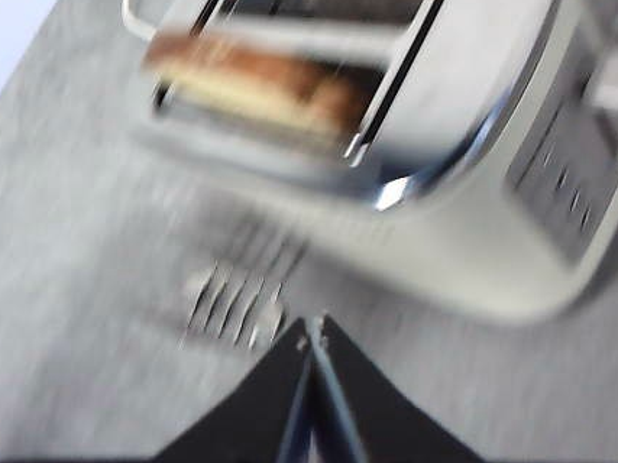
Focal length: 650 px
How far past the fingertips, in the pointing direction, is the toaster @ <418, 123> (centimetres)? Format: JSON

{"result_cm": 14.8}

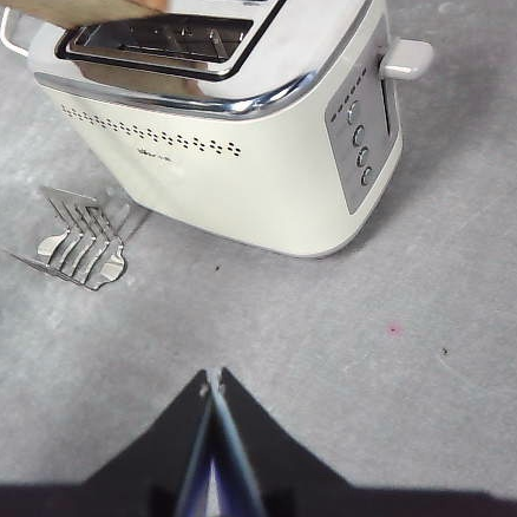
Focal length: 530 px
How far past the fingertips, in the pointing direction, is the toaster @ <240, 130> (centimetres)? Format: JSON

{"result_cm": 21.4}

